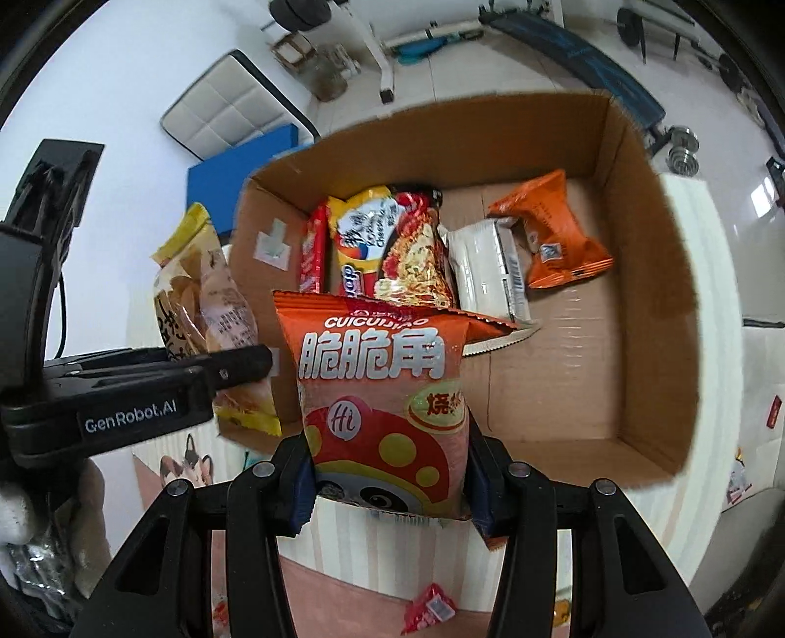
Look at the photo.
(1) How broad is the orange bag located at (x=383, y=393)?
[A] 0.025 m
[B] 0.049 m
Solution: B
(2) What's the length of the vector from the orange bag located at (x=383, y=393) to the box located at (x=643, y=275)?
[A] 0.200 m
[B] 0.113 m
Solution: A
